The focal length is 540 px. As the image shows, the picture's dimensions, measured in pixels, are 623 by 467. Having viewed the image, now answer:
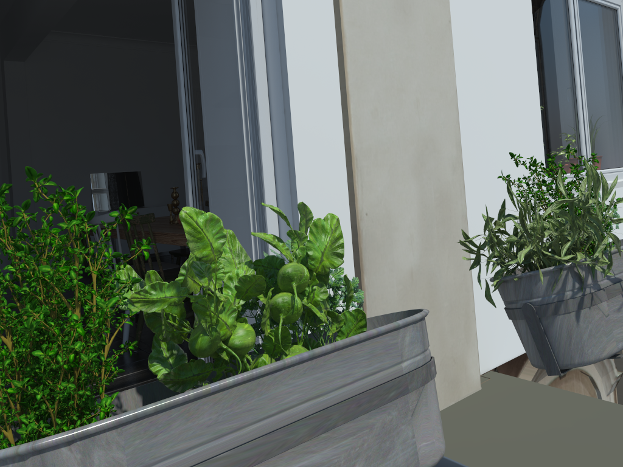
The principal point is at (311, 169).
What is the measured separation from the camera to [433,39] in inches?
86.8

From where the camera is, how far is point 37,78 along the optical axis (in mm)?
6855

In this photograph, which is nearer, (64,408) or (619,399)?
(64,408)

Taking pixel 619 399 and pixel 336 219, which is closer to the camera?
pixel 336 219

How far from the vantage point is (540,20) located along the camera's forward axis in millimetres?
3230

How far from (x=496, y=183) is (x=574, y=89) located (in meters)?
1.31

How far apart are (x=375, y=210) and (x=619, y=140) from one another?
276 cm

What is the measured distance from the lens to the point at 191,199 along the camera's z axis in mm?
2335

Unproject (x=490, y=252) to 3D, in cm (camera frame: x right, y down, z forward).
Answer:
(84, 39, 252)

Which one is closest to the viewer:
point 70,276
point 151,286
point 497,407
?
point 70,276

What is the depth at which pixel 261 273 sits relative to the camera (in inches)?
23.0

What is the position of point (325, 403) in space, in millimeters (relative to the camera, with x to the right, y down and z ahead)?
(13, 214, 489)

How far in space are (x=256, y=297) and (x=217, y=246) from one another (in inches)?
5.6

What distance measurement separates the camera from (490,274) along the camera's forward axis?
8.23ft

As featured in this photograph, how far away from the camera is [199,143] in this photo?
14.3 meters

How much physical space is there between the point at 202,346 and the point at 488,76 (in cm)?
240

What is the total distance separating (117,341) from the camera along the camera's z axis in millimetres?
3432

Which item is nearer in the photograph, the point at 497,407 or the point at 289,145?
the point at 289,145

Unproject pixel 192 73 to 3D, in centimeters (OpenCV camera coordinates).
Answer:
(-324, -261, 1458)

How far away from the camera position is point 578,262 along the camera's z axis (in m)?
0.73

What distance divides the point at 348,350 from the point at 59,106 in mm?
7353

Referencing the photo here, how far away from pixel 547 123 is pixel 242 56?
82.1 inches

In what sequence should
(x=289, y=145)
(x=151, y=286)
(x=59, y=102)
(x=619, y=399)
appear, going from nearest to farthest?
(x=151, y=286) < (x=289, y=145) < (x=619, y=399) < (x=59, y=102)
